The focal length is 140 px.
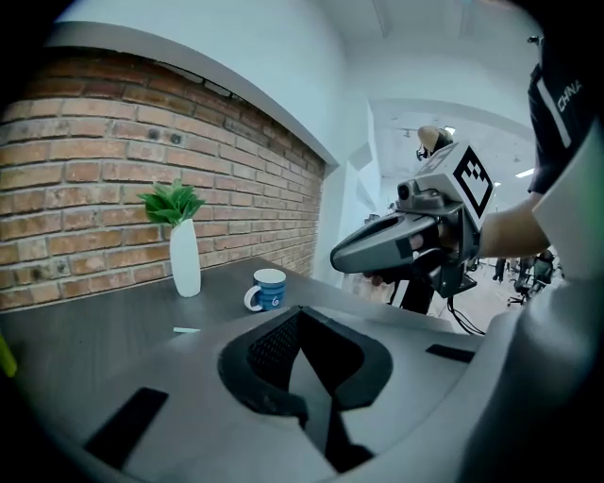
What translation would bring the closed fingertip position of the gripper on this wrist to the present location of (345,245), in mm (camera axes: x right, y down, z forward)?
(41, -45, 39)

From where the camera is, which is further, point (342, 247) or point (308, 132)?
point (308, 132)

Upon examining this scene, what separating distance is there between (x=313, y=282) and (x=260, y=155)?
605 mm

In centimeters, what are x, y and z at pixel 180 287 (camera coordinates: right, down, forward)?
(-30.9, 12.7, 29.4)

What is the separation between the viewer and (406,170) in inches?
141.36

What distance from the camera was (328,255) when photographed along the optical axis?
123.4 cm

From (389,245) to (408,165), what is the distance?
194.00 inches

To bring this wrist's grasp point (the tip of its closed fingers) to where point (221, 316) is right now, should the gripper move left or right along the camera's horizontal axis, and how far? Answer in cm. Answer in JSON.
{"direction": "left", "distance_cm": 18.9}

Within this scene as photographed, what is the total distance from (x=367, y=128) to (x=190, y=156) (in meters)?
1.221

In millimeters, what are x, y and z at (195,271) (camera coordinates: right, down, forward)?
(-279, 89, 326)

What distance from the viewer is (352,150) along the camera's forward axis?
100.6 cm

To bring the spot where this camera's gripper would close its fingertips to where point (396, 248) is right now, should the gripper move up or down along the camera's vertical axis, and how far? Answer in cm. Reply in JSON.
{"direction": "up", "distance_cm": 4.4}

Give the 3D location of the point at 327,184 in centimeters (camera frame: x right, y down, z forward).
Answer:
(23.6, -46.0, 116.1)

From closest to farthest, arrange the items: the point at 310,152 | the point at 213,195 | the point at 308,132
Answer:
the point at 213,195 < the point at 308,132 < the point at 310,152

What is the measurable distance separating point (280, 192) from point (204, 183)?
41.6 centimetres

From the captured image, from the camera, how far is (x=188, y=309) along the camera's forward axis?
26.7 centimetres

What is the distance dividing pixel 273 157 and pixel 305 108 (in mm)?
304

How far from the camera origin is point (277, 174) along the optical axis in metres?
0.718

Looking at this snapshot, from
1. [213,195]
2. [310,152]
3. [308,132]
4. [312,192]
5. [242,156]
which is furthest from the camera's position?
[312,192]

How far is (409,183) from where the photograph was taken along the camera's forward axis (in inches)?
5.32

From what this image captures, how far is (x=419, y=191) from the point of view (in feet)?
0.422

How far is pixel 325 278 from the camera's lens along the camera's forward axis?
1.276 m

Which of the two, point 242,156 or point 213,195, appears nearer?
point 213,195

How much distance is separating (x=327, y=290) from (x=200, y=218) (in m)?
0.505

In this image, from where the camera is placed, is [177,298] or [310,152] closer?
[177,298]

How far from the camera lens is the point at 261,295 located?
0.299 m

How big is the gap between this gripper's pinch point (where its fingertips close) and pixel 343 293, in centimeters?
38.4
